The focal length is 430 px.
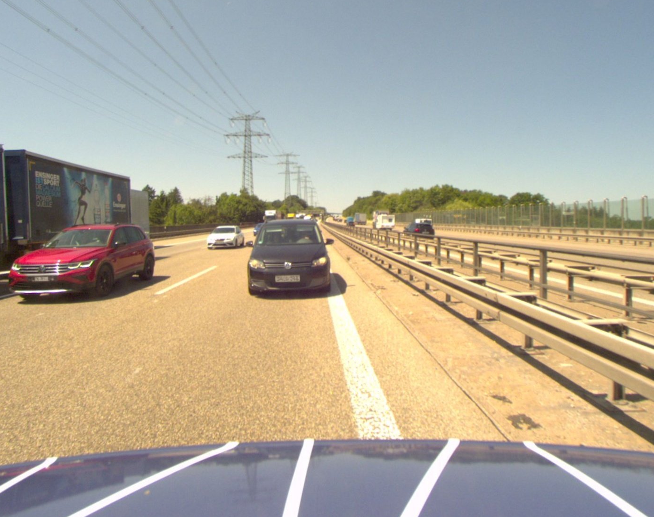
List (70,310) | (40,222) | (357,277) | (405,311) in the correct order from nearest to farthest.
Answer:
1. (405,311)
2. (70,310)
3. (357,277)
4. (40,222)

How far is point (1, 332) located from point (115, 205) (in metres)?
12.7

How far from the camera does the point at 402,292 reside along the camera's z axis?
9.31 meters

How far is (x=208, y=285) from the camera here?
38.0 feet

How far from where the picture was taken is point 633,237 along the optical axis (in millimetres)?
31029

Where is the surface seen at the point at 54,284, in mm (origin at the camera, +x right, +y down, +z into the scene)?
(-5808, 540, 8886)

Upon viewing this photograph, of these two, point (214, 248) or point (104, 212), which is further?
point (214, 248)

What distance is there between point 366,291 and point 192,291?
14.2 ft

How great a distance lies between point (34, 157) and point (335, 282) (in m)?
10.2

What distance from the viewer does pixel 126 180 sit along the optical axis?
1942cm

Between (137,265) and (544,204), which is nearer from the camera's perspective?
(137,265)

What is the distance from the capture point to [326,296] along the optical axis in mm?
9063

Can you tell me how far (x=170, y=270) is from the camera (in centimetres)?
1546

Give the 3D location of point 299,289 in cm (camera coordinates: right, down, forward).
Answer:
(-61, 61, 891)

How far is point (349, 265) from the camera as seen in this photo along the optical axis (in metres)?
15.6

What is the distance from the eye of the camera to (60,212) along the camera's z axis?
14279 millimetres

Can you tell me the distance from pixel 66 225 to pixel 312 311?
36.9 ft

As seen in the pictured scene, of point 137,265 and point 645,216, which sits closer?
point 137,265

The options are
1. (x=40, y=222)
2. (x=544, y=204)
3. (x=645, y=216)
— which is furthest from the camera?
(x=544, y=204)

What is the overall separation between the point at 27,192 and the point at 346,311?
10916 millimetres

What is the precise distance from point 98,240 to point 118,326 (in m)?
5.97

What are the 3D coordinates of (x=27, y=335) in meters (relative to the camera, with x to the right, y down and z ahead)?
(-4.82, 1.22, 6.74)

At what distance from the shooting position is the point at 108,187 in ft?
58.2
